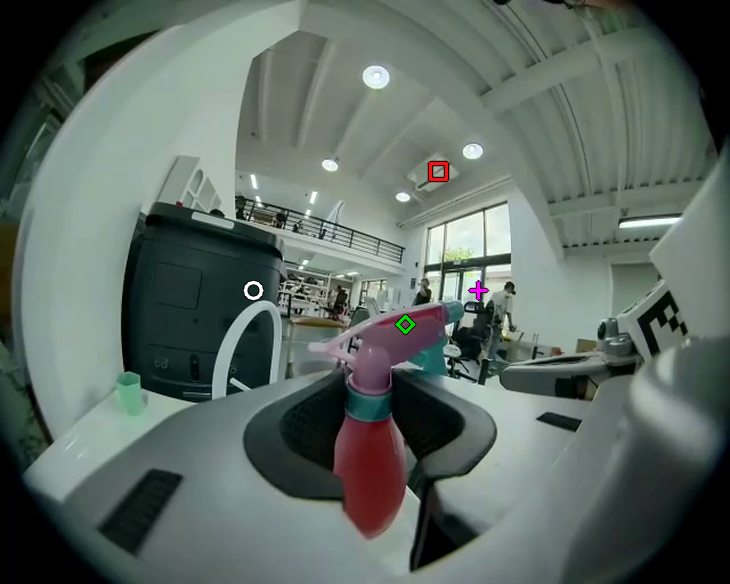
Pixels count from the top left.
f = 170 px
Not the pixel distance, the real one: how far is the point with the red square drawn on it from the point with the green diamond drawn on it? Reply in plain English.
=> Straight-line distance, the point with the red square drawn on it to the point with the green diamond drawn on it: 6.0 metres.
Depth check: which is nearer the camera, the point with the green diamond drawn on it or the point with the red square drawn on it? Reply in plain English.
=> Between the point with the green diamond drawn on it and the point with the red square drawn on it, the one closer to the camera is the point with the green diamond drawn on it.
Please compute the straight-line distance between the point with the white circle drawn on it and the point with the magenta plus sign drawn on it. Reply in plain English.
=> The actual distance between the point with the white circle drawn on it and the point with the magenta plus sign drawn on it is close to 5.6 metres.
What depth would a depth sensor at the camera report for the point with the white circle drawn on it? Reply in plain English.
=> The point with the white circle drawn on it appears at a camera distance of 0.5 metres.
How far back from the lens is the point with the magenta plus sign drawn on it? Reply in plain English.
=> From the lens, the point with the magenta plus sign drawn on it is about 4.6 metres away.
